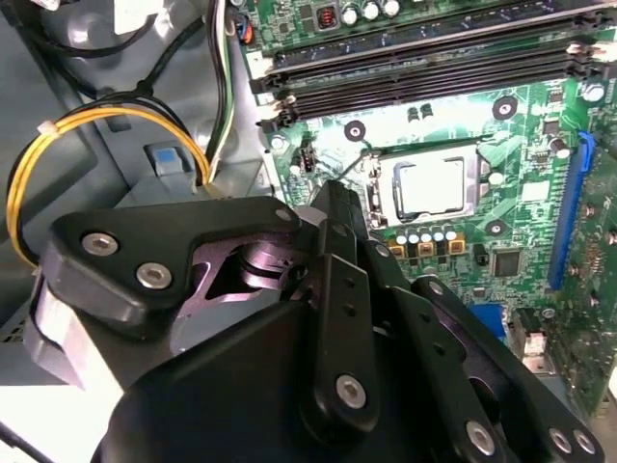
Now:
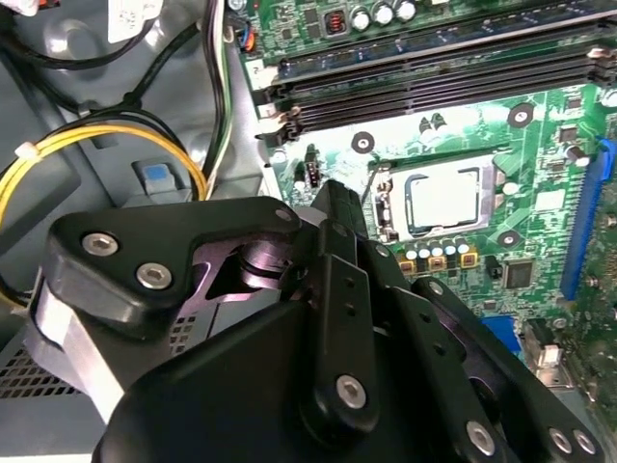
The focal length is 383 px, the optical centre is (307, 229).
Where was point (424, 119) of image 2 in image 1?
[412, 109]
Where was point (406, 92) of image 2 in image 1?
[394, 83]
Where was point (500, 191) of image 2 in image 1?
[486, 180]
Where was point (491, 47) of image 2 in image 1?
[474, 42]
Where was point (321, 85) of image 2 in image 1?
[315, 76]
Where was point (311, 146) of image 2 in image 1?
[307, 133]
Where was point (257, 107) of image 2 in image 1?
[257, 95]
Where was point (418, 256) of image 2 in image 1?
[408, 241]
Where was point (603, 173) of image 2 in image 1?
[583, 164]
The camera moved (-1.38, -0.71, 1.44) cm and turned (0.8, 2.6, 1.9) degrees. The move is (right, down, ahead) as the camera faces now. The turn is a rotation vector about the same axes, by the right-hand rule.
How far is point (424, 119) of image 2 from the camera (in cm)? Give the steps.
In image 1: (412, 109)
Lens distortion: small
Corrected for the turn = (412, 109) rotated by (-0.8, -2.6, -1.9) degrees = (389, 113)
Shift in x = 389 - 424 = -35 px
Pixels from centre = 389 - 307 = 82 px
Depth = (focal length * move right - pixels from centre * move ahead) / shift = (383 * (-1.38) - 82 * 1.44) / (-35) = (-528.54 - 118.08) / (-35) = -646.62 / (-35) = 18.5 cm
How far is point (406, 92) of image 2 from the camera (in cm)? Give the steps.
In image 1: (394, 83)
Lens distortion: small
Corrected for the turn = (394, 83) rotated by (-0.8, -2.6, -1.9) degrees = (371, 88)
Shift in x = 371 - 406 = -35 px
Pixels from centre = 371 - 307 = 64 px
Depth = (focal length * move right - pixels from centre * move ahead) / shift = (383 * (-1.38) - 64 * 1.44) / (-35) = (-528.54 - 92.16) / (-35) = -620.7 / (-35) = 17.7 cm
